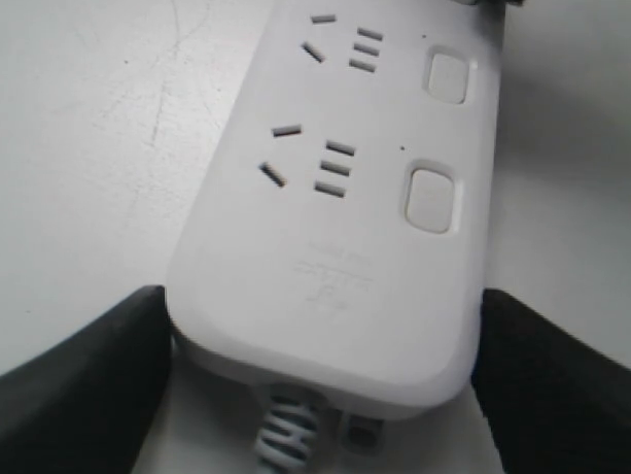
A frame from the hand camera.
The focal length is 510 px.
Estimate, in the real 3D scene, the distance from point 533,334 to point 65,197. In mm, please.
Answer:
Approximately 118 mm.
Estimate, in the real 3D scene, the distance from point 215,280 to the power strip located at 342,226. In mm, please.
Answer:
Approximately 30 mm.
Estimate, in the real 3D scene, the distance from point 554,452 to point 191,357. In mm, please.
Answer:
Approximately 68 mm.
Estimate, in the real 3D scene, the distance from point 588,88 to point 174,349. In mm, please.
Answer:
Approximately 163 mm.
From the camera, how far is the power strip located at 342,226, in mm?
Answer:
Approximately 113 mm.
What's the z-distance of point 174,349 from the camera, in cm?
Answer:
9.8 cm from the camera.
